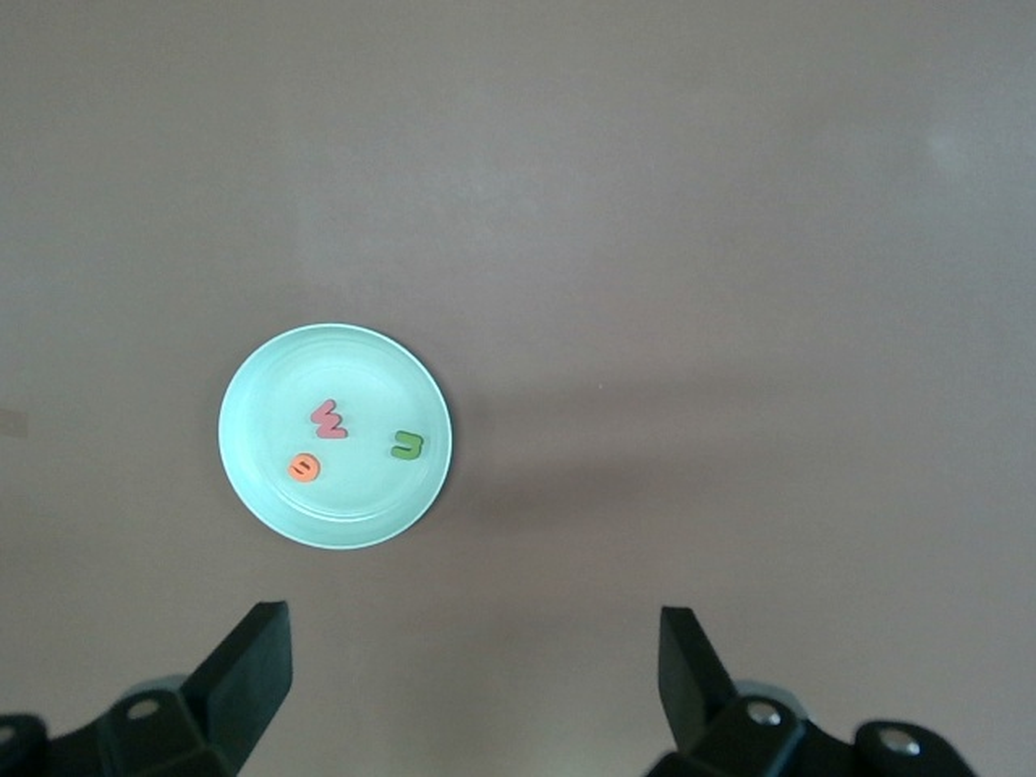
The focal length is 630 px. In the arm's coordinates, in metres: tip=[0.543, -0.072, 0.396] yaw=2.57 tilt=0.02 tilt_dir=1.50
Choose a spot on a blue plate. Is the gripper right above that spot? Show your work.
Blue plate: pixel (335, 436)
Where the gripper would land: (500, 397)
Offset right in the image ≈ -0.145 m
Offset up in the image ≈ -0.031 m
Image right, in the arm's axes = (cos(yaw), sin(yaw)) = (cos(2.57), sin(2.57)) = (-0.841, 0.541)
Image up, in the arm's axes = (-sin(yaw), cos(yaw)) = (-0.541, -0.841)
Move = offset right × image right + offset up × image up = -0.145 × (-0.841, 0.541) + (-0.031) × (-0.541, -0.841) = (0.139, -0.052) m
Target = tip + move = (0.543, -0.072) + (0.139, -0.052) = (0.682, -0.124) m
Length of the move = √(0.139² + (-0.052)²) = 0.148 m
Lined up (within 0.02 m)? 0.148 ≥ 0.02, so no
